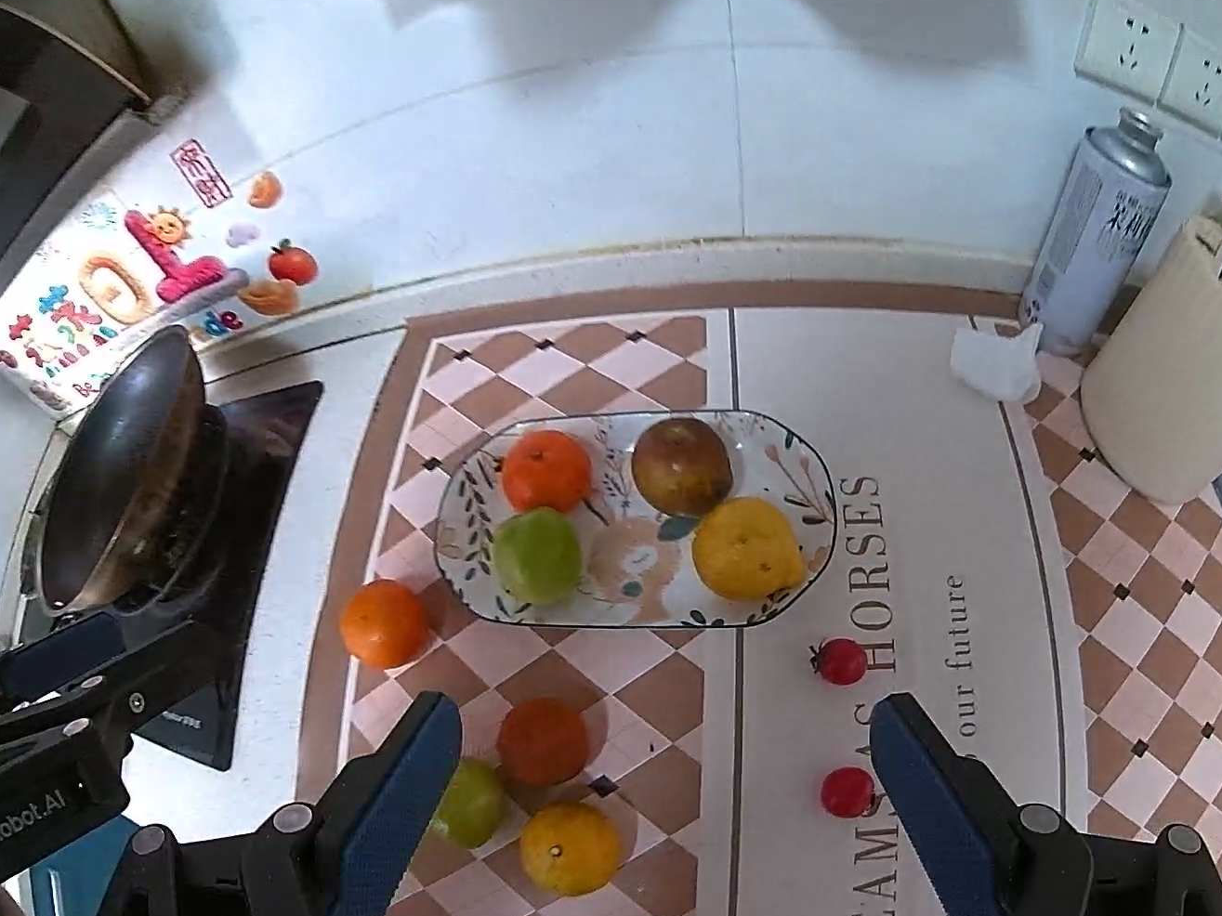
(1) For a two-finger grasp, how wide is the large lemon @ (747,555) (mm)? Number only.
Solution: 61
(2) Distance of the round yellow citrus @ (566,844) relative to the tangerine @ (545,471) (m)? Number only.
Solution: 0.230
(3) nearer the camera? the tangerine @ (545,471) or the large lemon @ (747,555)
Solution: large lemon
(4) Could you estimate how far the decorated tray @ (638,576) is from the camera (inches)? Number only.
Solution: 15.0
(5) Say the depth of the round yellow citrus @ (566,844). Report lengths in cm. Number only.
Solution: 27.4
